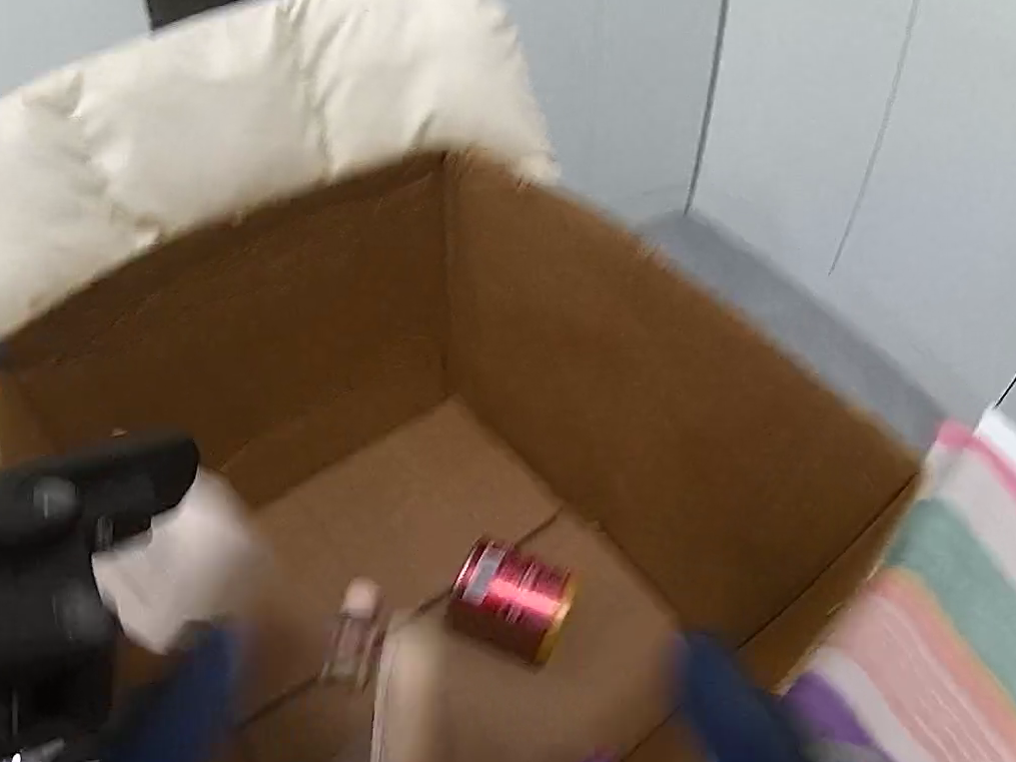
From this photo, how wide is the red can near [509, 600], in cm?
About 6.2cm.
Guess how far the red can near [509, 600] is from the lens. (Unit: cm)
About 32.4cm.
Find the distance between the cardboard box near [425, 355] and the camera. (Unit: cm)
About 43.8cm.
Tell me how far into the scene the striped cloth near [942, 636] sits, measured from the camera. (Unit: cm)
About 30.1cm.
